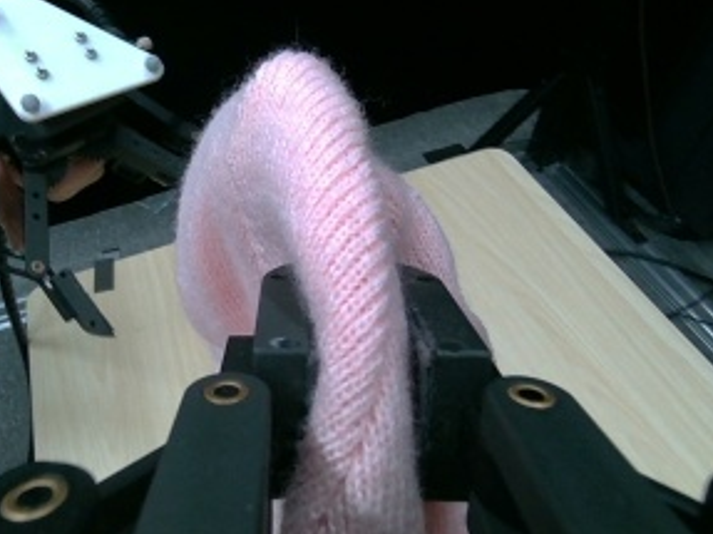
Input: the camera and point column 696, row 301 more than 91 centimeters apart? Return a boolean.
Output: True
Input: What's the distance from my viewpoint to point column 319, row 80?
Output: Depth: 8.7 centimeters.
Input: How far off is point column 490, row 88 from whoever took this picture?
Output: Point column 490, row 88 sits about 160.2 centimeters away.
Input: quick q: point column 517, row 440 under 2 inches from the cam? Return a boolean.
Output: False
